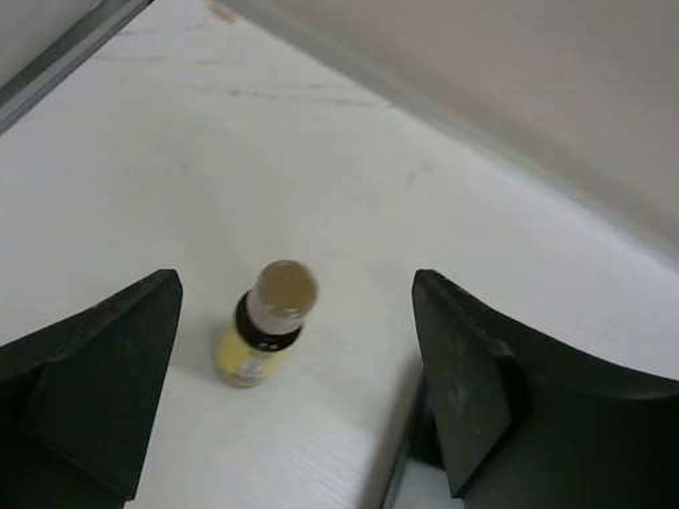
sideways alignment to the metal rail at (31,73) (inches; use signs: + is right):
-10
